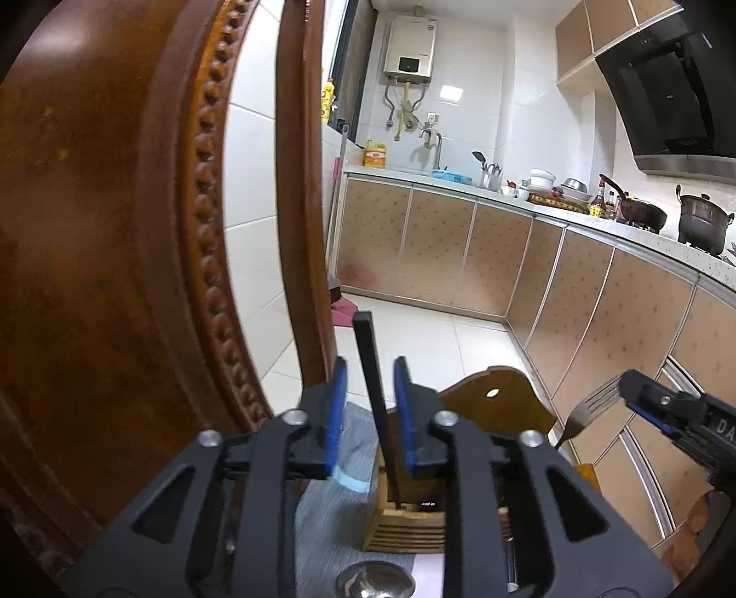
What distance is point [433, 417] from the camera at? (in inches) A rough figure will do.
Roughly 3 inches.
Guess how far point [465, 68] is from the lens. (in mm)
Roughly 1567 millimetres.
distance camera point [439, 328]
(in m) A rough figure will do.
Roughly 1.57 metres.
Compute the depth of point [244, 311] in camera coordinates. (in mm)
Roughly 787 millimetres.
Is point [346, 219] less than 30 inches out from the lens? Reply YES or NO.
NO.
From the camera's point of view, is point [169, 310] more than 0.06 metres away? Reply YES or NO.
YES.
